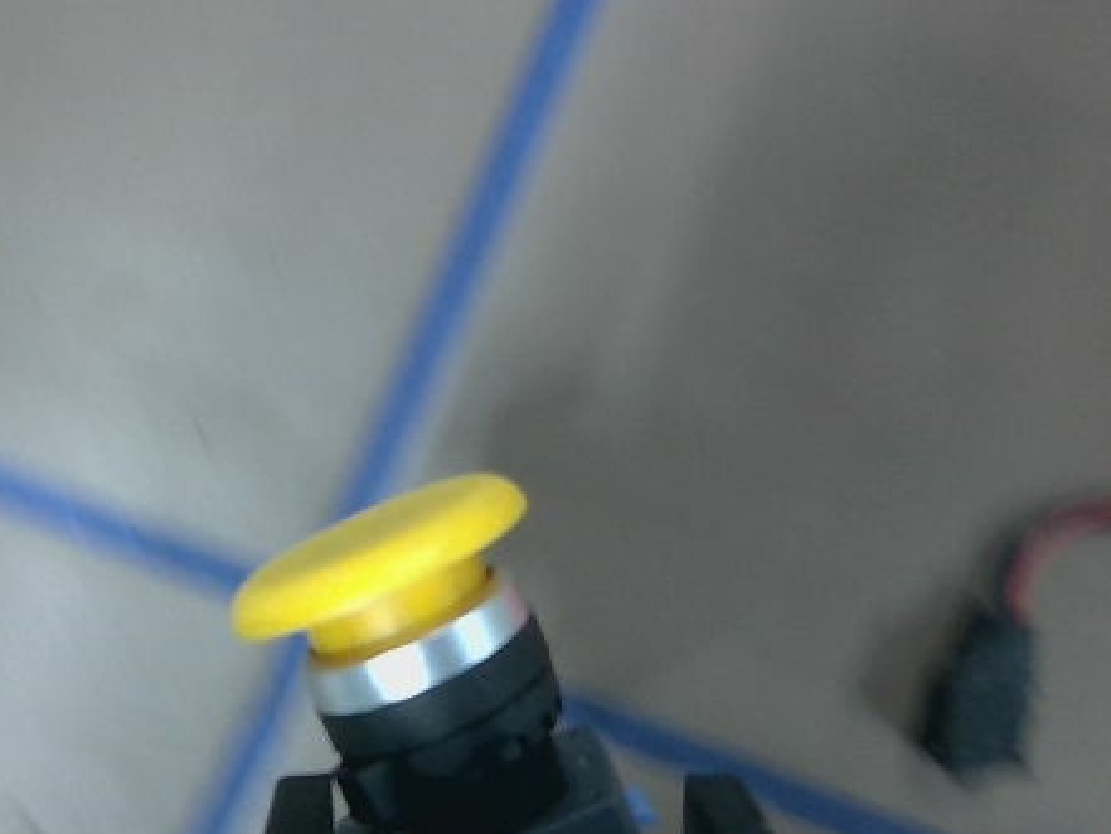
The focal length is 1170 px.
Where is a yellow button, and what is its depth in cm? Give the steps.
Pixel: (399, 568)
Edge pixels: (249, 639), (522, 511)
Size in the image = √((522 − 249)² + (639 − 511)²) = 302 px
True size ≈ 3.7 cm
Depth = focal length × true size / size in the image = 1170 × 3.7 / 302 = 14.3 cm
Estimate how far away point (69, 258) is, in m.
0.265
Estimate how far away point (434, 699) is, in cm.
13.2
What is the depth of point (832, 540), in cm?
26.7
